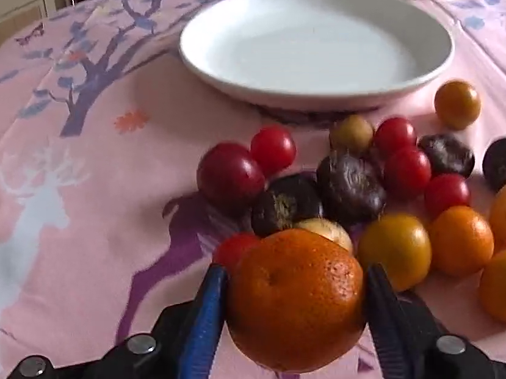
the large orange @ (298, 287) ↔ the big orange @ (460, 235) distance	4.2 inches.
closer one (the large orange @ (298, 287), the white plate)	The large orange.
the large orange @ (298, 287) width (real)	1.6 inches.
depth at the big orange @ (460, 235)	6.8 inches.
